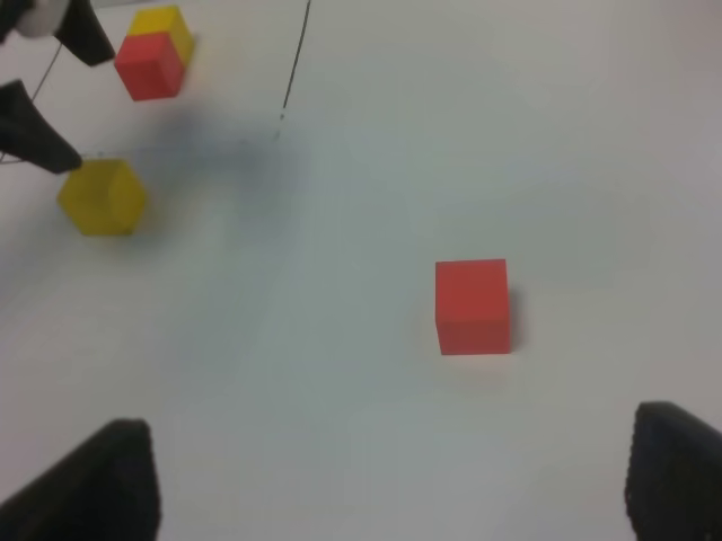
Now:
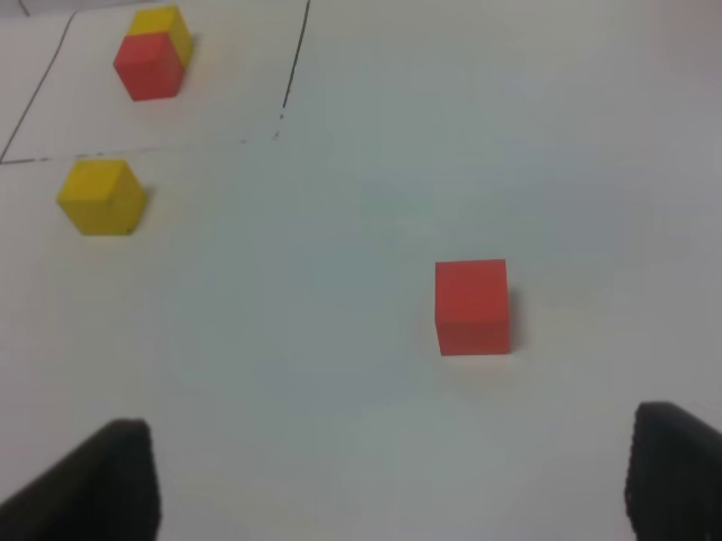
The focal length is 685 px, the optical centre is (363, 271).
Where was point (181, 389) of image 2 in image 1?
[180, 389]
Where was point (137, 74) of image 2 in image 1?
[137, 74]
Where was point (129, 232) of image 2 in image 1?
[128, 232]
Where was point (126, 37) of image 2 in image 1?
[127, 37]
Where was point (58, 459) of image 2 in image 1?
[57, 459]
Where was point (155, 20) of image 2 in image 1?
[155, 20]
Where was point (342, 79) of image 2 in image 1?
[342, 79]
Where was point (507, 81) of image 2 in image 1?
[507, 81]
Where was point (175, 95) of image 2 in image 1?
[176, 95]
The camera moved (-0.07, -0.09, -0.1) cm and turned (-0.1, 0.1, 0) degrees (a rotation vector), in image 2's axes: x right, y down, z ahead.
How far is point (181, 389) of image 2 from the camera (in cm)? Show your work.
Same point in image 1: (180, 389)
Lens distortion: small
Corrected for the turn = (180, 389) rotated by (0.1, -0.1, 0) degrees = (179, 388)
Parallax in x = 179 − 181 = -2 px, too small to triangulate
Depth by eye ≈ 41.2 cm
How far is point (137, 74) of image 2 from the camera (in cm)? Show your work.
Same point in image 1: (137, 74)
Lens distortion: small
Corrected for the turn = (137, 74) rotated by (0.1, -0.1, 0) degrees = (136, 73)
Parallax in x = 136 − 137 = -1 px, too small to triangulate
Depth by eye ≈ 56.9 cm
